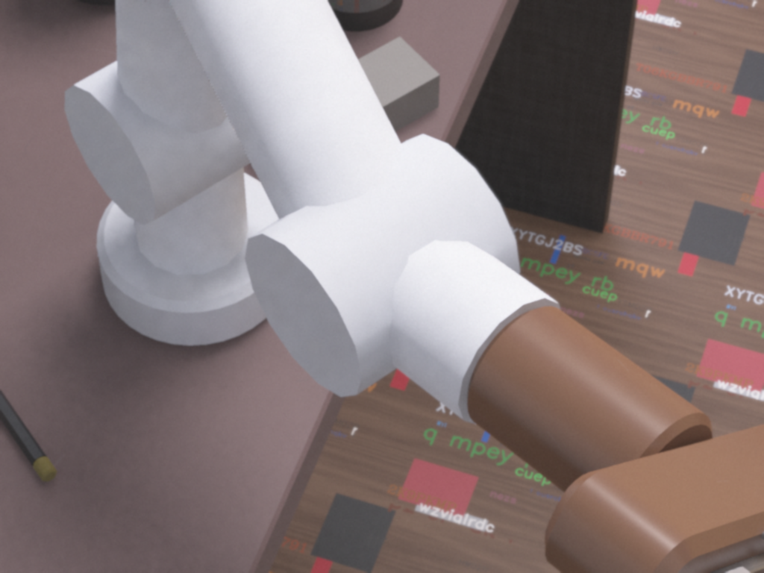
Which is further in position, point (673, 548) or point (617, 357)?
point (617, 357)

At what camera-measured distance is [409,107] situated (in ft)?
3.727

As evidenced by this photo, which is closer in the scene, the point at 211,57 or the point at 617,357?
the point at 617,357

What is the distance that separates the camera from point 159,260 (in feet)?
3.404

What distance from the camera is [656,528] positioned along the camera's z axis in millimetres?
676

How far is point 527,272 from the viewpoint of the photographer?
1.871 meters

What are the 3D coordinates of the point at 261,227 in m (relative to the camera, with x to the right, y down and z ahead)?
(-0.060, -0.029, 1.059)

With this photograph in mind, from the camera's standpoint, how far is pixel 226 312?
1038 millimetres

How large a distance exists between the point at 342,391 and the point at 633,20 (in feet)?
3.078

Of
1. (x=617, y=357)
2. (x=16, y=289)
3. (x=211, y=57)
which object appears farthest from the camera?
(x=16, y=289)

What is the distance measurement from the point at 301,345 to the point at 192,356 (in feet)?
0.771

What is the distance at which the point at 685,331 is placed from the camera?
1832 millimetres

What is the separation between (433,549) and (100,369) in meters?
0.698

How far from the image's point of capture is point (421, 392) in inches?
70.62

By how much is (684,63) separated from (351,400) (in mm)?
495

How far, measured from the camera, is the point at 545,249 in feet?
6.189

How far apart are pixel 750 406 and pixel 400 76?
29.47 inches

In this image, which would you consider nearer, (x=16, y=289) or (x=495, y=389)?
(x=495, y=389)

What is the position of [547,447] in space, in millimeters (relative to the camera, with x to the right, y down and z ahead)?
(58, 57, 752)

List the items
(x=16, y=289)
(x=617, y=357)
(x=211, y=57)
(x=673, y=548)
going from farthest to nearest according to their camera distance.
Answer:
1. (x=16, y=289)
2. (x=211, y=57)
3. (x=617, y=357)
4. (x=673, y=548)

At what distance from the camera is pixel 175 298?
103.2 cm

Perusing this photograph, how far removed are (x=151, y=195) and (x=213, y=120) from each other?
1.70 inches

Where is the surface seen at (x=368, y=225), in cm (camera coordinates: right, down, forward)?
(-0.5, -2.3, 79.3)
